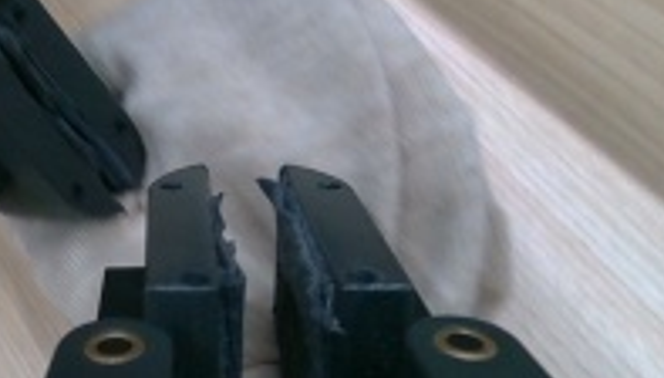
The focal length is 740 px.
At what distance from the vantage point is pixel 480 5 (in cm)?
16.8

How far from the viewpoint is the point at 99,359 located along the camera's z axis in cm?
5.8

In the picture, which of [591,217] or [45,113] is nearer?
[45,113]

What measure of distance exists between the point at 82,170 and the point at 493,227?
0.257 feet

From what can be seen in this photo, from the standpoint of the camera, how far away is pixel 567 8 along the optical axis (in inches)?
6.62

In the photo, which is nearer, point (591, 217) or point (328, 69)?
point (328, 69)

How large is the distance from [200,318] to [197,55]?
0.181 feet

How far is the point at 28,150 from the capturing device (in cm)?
10.8

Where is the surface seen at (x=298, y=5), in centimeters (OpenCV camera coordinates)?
(-0.5, -2.7, 10.8)

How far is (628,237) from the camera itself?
0.485 ft

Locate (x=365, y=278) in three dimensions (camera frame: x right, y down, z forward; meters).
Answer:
(0.003, 0.008, 0.070)

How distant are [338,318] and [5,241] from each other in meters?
0.099

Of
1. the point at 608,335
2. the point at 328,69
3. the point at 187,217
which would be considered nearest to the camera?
the point at 187,217

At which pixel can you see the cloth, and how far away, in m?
(311, 59), 0.106 m

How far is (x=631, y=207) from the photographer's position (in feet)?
0.493

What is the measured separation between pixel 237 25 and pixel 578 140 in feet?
0.255

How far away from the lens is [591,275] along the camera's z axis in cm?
14.5

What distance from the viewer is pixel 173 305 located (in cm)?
6.6
